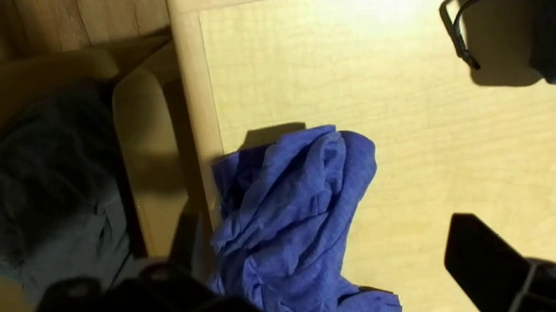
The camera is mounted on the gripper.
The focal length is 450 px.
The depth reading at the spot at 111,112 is 612mm.
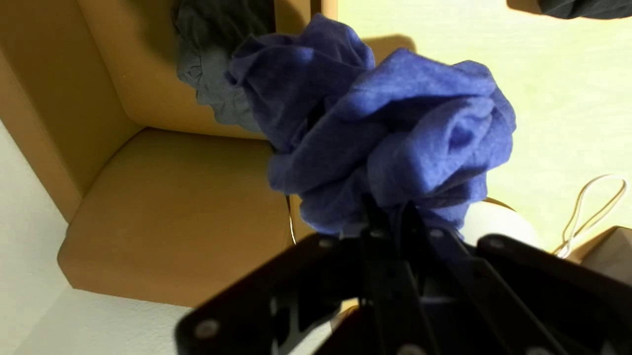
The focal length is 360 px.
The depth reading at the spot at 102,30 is 897mm.
